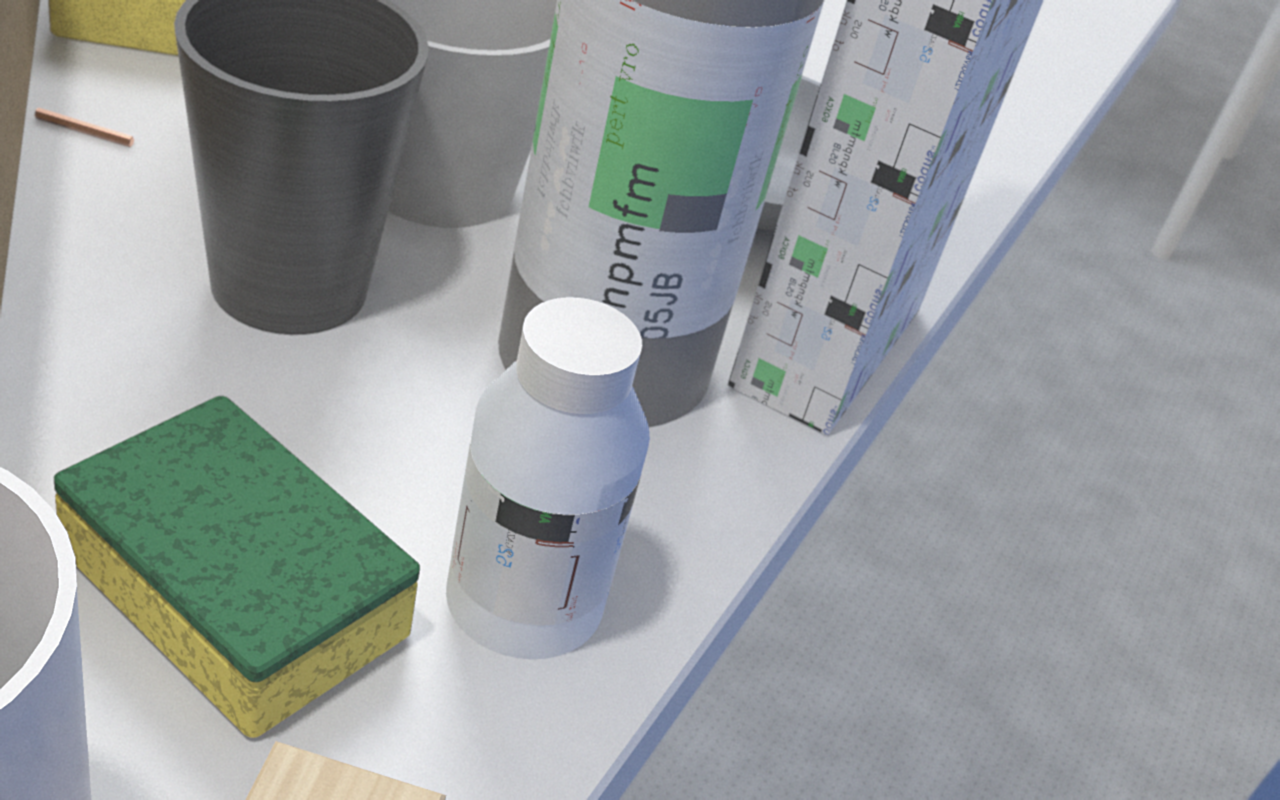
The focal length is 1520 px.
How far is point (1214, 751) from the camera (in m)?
1.482
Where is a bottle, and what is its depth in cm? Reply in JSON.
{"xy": [549, 483], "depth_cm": 38.3}
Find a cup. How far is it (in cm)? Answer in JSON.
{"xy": [472, 108], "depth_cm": 52.9}
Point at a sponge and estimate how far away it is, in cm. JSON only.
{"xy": [237, 561], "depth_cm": 39.5}
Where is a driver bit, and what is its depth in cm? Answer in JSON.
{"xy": [84, 127], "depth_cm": 57.0}
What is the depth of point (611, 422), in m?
0.384
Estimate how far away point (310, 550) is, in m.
0.403
